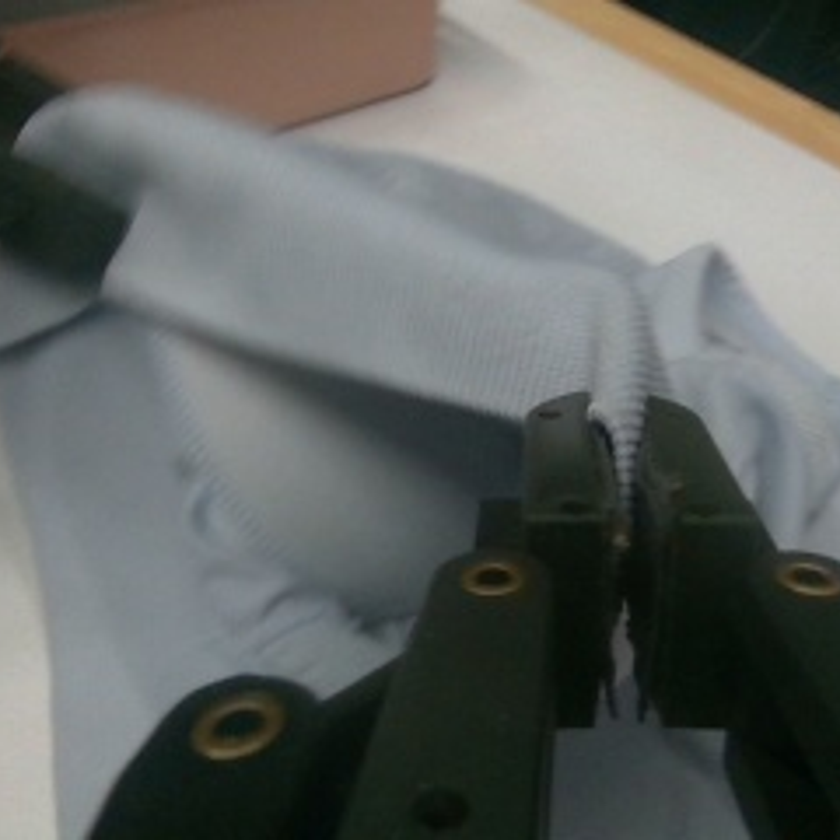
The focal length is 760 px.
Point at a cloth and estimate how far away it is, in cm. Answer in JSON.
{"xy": [267, 397], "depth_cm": 17.7}
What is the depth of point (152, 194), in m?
0.179
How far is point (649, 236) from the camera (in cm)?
34.7
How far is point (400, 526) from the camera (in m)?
0.180
